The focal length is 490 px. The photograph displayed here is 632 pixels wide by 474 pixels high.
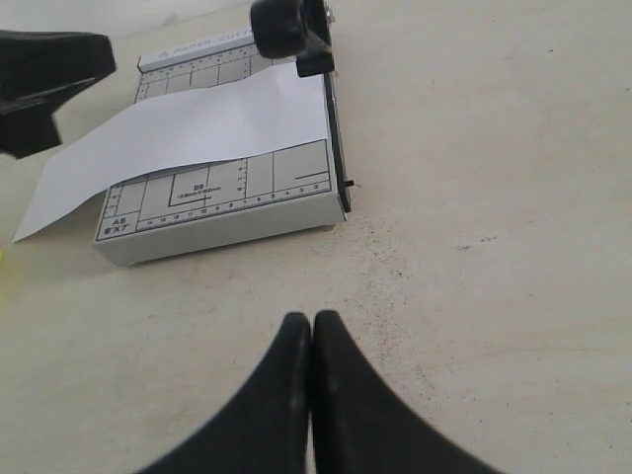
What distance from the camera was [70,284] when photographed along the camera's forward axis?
1.244 ft

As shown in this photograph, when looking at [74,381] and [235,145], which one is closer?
[74,381]

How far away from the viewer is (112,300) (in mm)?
359

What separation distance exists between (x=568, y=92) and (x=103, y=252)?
1.187ft

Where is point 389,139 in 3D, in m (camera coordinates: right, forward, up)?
(0.059, 0.385, 0.061)

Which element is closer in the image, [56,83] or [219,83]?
[56,83]

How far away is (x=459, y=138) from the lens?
0.367 m

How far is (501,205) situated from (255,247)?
172mm

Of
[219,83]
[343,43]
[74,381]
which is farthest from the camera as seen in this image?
[343,43]

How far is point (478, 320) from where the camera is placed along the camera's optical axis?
280 millimetres

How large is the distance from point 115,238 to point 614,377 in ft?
1.025

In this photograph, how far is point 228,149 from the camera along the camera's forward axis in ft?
1.212

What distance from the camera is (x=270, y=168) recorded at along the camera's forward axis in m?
0.346

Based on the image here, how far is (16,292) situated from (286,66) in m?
0.285

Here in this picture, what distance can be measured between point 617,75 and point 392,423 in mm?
386

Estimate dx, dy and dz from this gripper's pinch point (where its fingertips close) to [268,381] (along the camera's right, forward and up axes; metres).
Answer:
(-0.007, -0.036, 0.004)

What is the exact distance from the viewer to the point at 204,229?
0.339 m

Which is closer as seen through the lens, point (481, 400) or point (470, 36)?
point (481, 400)

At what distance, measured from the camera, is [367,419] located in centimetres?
7.3

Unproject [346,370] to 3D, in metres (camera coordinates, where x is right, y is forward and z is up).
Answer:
(0.006, 0.088, -0.028)

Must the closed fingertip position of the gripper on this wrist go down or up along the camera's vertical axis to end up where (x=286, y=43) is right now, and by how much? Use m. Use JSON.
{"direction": "up", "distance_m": 0.091}

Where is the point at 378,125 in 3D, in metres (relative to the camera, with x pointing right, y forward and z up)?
(0.053, 0.399, 0.075)

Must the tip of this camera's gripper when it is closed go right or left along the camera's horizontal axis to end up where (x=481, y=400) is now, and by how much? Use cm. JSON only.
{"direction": "right", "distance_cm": 8.7}

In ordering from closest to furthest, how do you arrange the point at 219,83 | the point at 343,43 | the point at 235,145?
the point at 235,145 < the point at 219,83 < the point at 343,43

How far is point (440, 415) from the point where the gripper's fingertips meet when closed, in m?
0.166

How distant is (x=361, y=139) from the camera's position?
1.294 feet

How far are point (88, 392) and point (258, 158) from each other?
192 millimetres
